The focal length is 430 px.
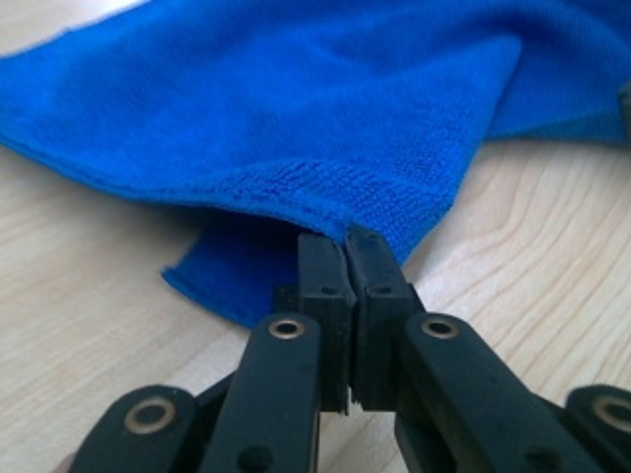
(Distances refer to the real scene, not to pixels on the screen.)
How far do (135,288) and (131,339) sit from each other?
0.057ft

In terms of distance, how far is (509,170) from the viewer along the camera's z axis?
174mm

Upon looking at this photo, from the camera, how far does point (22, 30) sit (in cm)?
21.3

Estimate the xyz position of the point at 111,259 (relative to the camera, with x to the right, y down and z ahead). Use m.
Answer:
(-0.068, 0.008, 0.139)

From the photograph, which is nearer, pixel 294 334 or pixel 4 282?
pixel 294 334

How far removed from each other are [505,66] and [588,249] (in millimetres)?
86

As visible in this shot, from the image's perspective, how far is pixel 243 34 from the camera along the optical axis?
195 mm

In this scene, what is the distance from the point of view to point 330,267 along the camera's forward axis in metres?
0.09

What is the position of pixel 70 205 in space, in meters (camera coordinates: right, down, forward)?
(-0.089, -0.011, 0.151)

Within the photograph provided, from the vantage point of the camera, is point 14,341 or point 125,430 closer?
point 125,430

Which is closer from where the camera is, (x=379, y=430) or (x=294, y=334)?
(x=294, y=334)

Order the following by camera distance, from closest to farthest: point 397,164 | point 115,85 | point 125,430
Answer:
point 125,430
point 397,164
point 115,85

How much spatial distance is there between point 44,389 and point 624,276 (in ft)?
0.60

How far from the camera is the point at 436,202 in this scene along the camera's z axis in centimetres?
12.6

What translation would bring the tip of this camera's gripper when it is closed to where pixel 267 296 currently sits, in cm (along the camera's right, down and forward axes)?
(-1.7, 0.9, 0.2)

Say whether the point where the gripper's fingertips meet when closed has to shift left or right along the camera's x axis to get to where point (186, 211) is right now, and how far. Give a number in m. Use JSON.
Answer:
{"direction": "left", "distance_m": 0.049}

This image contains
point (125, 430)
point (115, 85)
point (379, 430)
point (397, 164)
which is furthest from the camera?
point (115, 85)

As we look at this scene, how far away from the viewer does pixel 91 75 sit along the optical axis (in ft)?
0.55

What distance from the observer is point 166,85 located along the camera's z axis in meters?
0.18

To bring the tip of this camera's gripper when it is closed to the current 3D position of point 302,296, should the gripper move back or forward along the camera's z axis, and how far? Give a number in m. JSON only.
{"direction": "back", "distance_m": 0.034}

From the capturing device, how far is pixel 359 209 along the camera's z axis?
0.12 meters

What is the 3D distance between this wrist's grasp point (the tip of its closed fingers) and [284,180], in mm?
26

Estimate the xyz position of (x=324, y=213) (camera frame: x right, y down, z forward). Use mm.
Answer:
(2, -6, 107)

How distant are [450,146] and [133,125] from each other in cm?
12.1

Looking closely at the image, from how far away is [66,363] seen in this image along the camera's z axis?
0.390 feet

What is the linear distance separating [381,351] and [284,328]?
0.74 inches

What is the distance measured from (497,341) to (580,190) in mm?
79
